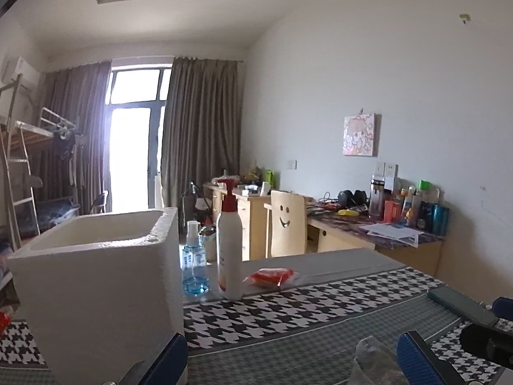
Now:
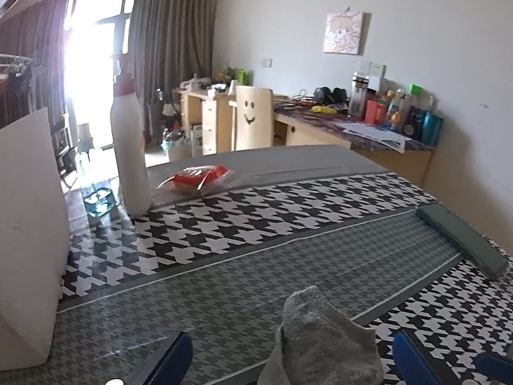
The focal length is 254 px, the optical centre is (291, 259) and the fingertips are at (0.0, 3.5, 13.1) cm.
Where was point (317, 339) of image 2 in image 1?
[377, 359]
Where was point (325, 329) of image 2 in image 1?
[380, 354]
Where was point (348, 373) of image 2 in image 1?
[394, 373]
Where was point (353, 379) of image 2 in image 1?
[397, 375]
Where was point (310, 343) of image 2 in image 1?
[374, 361]
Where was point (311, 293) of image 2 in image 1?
[370, 338]
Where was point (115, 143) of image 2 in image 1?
[225, 248]
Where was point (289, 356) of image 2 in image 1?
[363, 369]
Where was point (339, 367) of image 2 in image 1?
[389, 371]
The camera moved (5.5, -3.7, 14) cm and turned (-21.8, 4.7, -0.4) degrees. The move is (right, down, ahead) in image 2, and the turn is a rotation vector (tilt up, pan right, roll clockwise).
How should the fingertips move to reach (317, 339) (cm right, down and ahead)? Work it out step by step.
In image 1: (377, 359)
Lens distortion: too large to triangulate
Depth: about 13.4 cm
Right of the camera: about 1.5 cm
Down from the camera: about 4.3 cm
Offset = (right, down, depth) - fingertips = (1.5, 4.3, 13.4) - (0.0, 3.5, 13.1) = (1.5, 0.8, 0.3) cm
Between the fingers? yes
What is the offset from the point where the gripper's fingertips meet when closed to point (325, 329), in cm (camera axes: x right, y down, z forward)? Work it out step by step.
In image 1: (380, 354)
Lens distortion: too large to triangulate
Depth: about 13.7 cm
Right of the camera = (x - centre x) * depth / focal length = (325 - 291) * 13.7 / 254 = 1.8 cm
Down from the camera = (y - centre y) * depth / focal length = (329 - 259) * 13.7 / 254 = 3.8 cm
Offset = (right, down, depth) - fingertips = (1.8, 3.8, 13.7) - (0.0, 3.5, 13.1) = (1.8, 0.3, 0.6) cm
Between the fingers? yes
